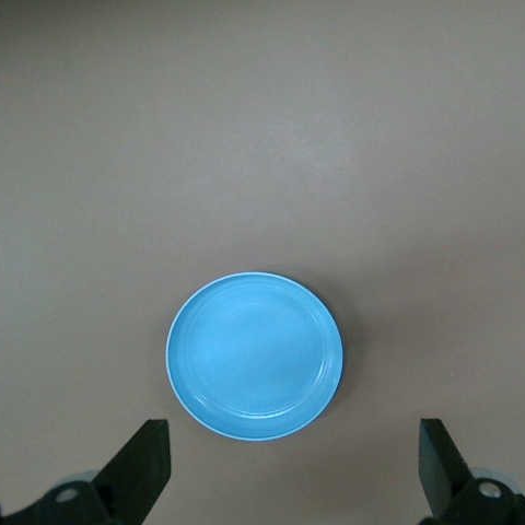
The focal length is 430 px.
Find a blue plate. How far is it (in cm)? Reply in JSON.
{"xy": [255, 356], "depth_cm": 49.2}
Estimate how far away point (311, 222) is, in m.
0.483
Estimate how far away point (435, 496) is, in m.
0.128
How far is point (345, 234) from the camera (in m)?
0.486
